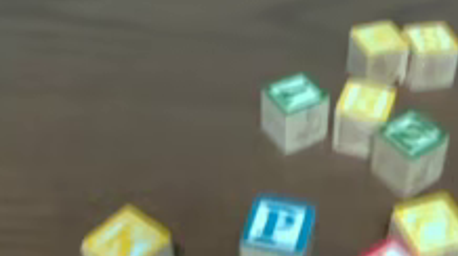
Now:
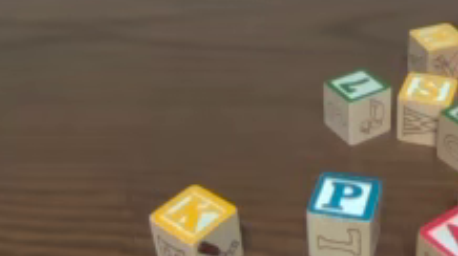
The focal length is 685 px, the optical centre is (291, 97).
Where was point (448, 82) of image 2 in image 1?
[386, 92]
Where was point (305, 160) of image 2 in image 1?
[240, 170]
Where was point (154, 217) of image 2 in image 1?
[86, 245]
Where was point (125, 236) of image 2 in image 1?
[57, 253]
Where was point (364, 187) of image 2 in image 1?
[297, 217]
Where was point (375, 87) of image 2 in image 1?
[312, 97]
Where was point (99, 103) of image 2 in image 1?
[29, 94]
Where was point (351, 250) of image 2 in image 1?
out of view
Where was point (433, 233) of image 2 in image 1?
out of view
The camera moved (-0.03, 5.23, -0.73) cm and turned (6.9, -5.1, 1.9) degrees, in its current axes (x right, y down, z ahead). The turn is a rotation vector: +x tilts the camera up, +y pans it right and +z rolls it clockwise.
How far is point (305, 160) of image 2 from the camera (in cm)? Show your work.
Match in image 1: (240, 170)
Lens distortion: small
Corrected for the turn = (240, 170) rotated by (-6.9, 5.1, -1.9) degrees = (305, 255)
Disparity in y = 255 − 160 = 95 px
Pixels from centre = 255 − 97 = 158 px
Depth = (focal length × move down − pixels from centre × move ahead) / disparity = (685 × 5.23 − 158 × (-0.73)) / 95 = (3582.55 − (-115.34)) / 95 = 3697.89 / 95 = 38.9 cm
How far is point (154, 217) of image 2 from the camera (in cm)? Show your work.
Match in image 1: (86, 245)
Lens distortion: small
Corrected for the turn = (86, 245) rotated by (-6.9, 5.1, -1.9) degrees = (152, 336)
Disparity in y = 336 − 217 = 119 px
Pixels from centre = 336 − 97 = 239 px
Depth = (focal length × move down − pixels from centre × move ahead) / disparity = (685 × 5.23 − 239 × (-0.73)) / 119 = (3582.55 − (-174.47)) / 119 = 3757.02 / 119 = 31.6 cm
